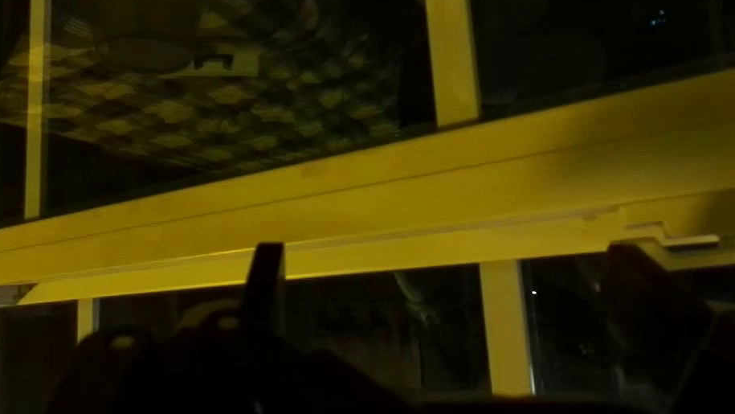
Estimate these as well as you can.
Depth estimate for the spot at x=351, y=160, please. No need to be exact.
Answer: 0.22m.
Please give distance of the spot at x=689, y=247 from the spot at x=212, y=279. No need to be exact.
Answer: 0.21m.
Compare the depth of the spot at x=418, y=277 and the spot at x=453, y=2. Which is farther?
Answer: The spot at x=418, y=277.
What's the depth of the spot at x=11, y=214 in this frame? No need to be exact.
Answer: 0.35m.
